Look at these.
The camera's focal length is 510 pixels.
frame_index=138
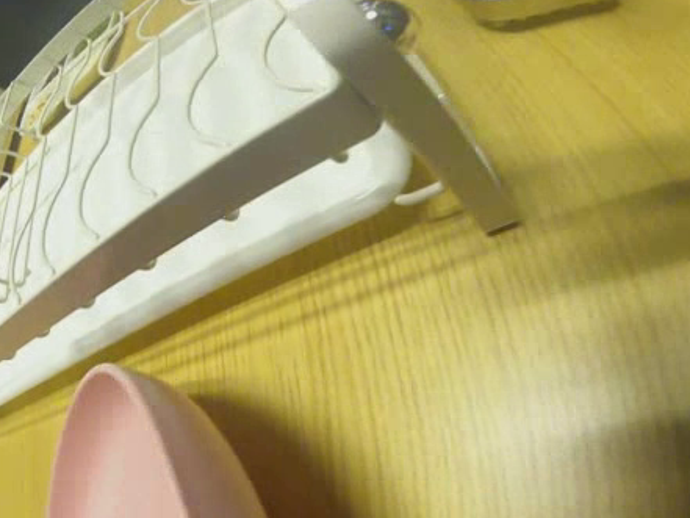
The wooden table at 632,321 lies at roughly 5.0in from the camera.
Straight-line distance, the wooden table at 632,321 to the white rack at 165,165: 9.2in.
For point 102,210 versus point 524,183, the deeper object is point 102,210.
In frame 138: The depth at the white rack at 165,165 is 10.3in.
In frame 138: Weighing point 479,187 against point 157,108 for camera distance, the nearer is point 479,187.
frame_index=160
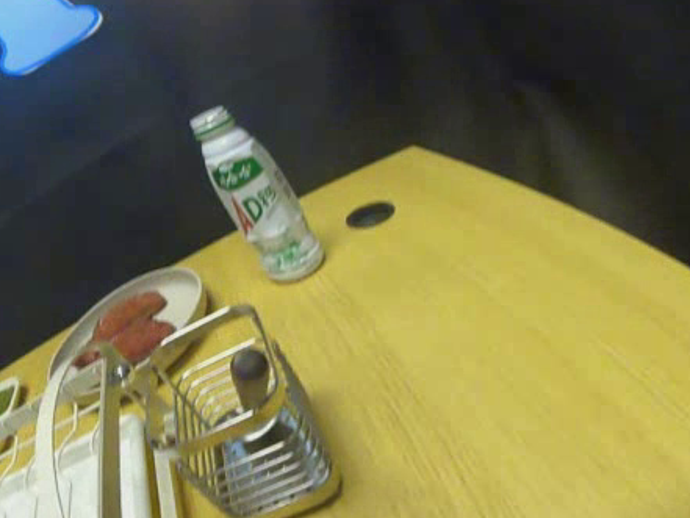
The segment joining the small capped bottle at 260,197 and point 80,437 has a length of 11.3in.
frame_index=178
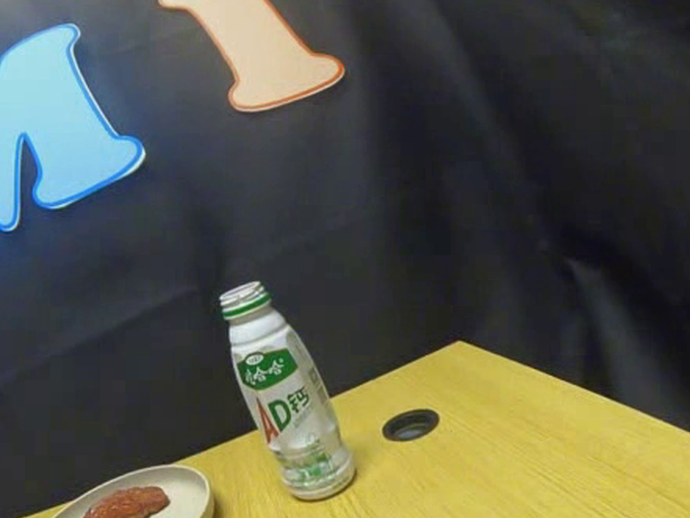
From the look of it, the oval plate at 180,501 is 15.6in from the camera.
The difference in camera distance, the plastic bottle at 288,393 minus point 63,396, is -7.4in.
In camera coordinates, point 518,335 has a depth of 28.2in.
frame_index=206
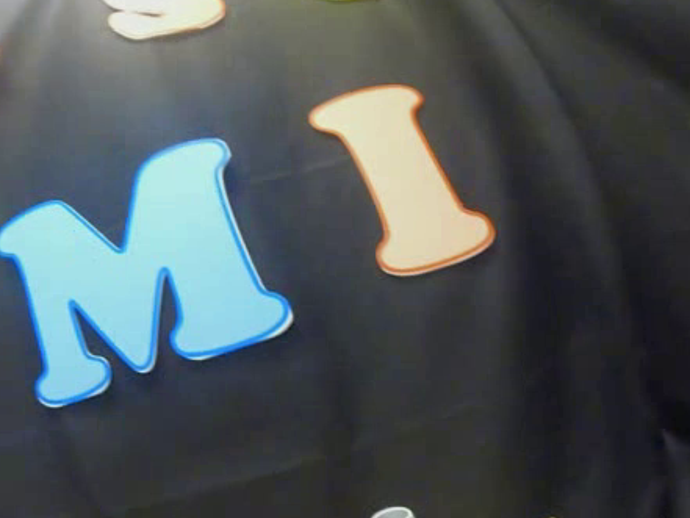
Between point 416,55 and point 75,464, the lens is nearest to point 75,464.
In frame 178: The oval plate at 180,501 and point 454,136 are 24.8in apart.
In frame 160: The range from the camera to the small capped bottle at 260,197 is 17.5in.
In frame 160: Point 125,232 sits 26.3in from the camera.
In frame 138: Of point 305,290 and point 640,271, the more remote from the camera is point 305,290.
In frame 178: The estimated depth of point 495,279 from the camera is 28.2in.
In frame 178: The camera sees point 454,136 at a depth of 27.9in.
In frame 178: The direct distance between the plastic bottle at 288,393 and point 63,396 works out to 14.5in.
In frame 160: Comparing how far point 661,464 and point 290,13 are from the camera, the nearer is point 661,464.
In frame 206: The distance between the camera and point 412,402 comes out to 24.5in.
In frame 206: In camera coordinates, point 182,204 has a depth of 25.9in.
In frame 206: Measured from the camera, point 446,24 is 30.8in away.
